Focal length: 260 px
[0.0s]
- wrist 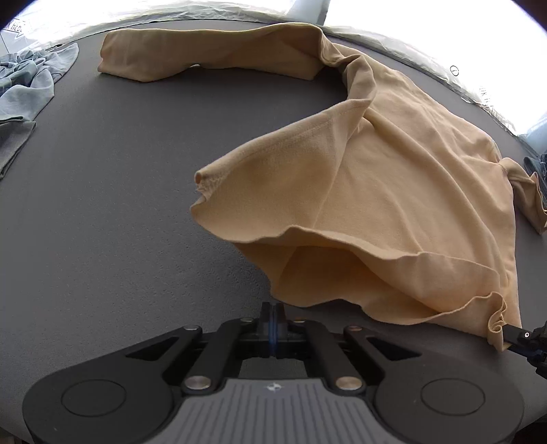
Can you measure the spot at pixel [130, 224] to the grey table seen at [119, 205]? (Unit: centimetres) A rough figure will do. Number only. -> 2
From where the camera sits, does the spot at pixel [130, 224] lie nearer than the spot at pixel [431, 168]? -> yes
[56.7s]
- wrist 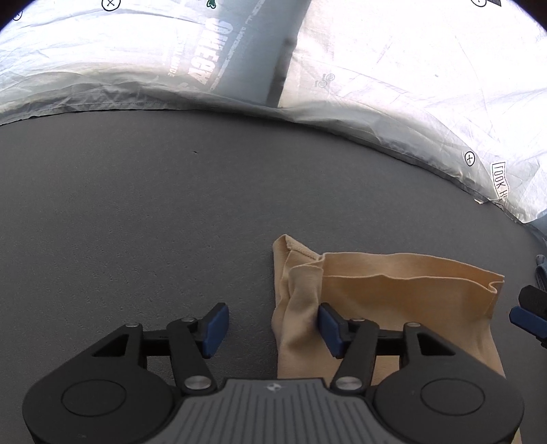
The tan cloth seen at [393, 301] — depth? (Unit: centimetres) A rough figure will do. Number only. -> 15
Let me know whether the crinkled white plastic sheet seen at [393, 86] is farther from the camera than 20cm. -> yes
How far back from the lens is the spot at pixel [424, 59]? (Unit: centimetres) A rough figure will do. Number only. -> 20
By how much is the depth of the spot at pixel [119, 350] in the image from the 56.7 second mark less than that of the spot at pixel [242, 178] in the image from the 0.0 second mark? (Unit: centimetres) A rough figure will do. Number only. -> 5
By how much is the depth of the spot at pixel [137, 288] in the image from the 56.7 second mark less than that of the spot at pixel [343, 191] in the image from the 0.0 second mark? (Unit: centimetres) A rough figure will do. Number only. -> 6
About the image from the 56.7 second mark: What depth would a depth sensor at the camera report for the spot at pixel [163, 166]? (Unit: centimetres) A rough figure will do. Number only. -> 22
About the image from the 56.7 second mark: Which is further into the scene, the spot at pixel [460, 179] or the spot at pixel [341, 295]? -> spot at pixel [460, 179]
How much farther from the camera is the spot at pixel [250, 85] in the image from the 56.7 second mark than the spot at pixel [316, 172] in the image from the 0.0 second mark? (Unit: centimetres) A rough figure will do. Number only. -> 11
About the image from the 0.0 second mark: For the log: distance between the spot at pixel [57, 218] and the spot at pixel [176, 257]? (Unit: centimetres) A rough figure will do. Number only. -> 13
